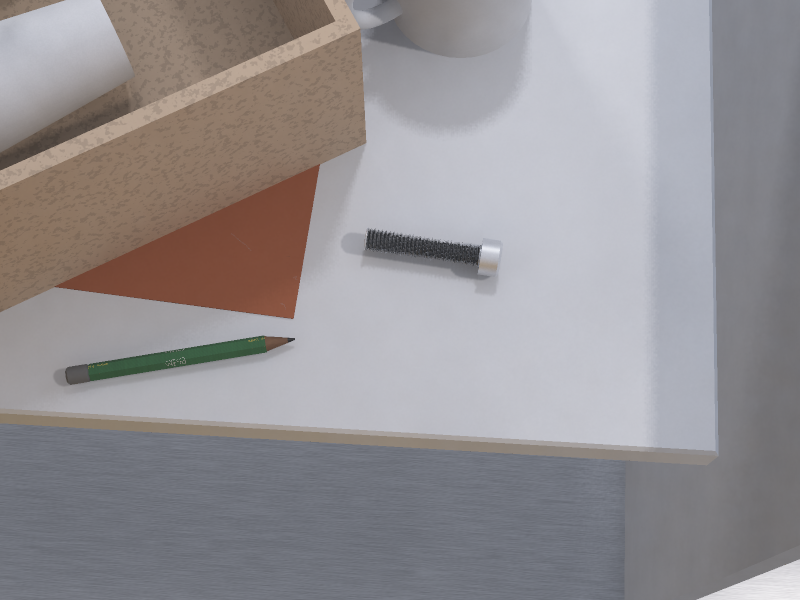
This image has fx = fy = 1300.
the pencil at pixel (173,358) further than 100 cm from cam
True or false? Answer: False
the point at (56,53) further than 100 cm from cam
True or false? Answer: False
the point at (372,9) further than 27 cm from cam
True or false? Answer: True
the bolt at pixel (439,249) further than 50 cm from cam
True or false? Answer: True
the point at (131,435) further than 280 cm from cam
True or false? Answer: False
